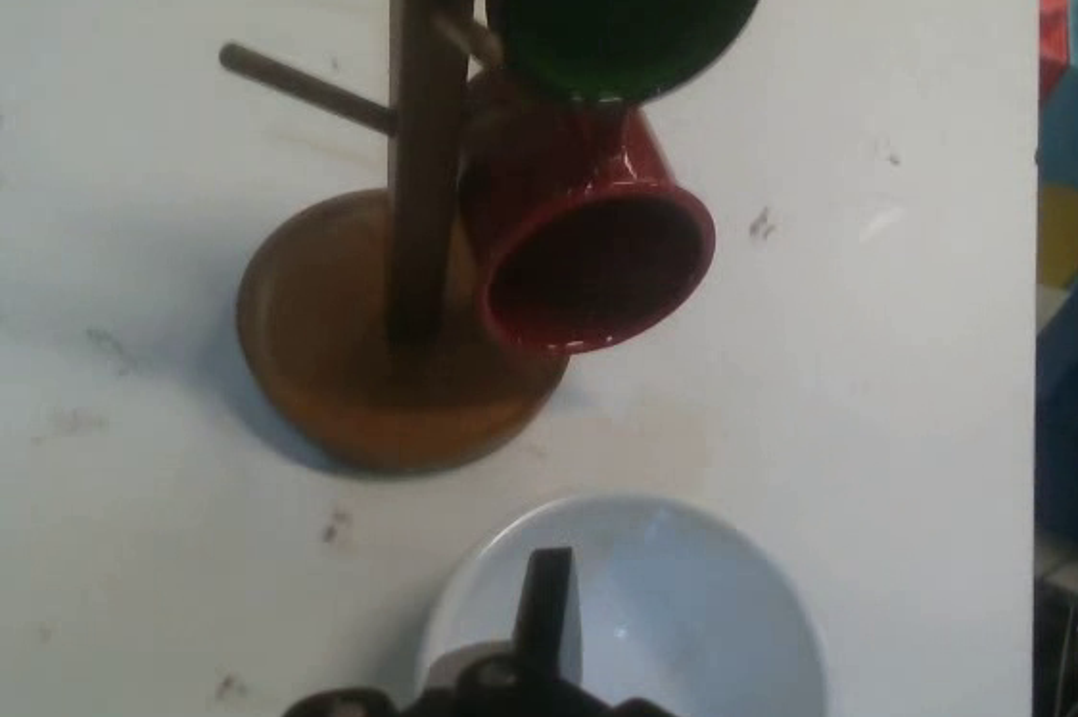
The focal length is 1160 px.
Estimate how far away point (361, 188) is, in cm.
57.2
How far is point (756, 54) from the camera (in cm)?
68.6
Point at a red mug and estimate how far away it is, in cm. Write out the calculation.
Position in the image: (589, 242)
Edges: (470, 240), (703, 203)
Apparent size = √((703 - 470)² + (240 - 203)²) = 236 px
True size ≈ 8.8 cm
Depth = focal length · true size / apparent size = 1160 · 8.8 / 236 = 43.3 cm
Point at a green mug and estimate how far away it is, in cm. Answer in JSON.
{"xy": [607, 6], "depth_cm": 37.6}
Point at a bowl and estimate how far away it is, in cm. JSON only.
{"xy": [697, 625], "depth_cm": 43.8}
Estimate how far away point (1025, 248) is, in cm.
63.9
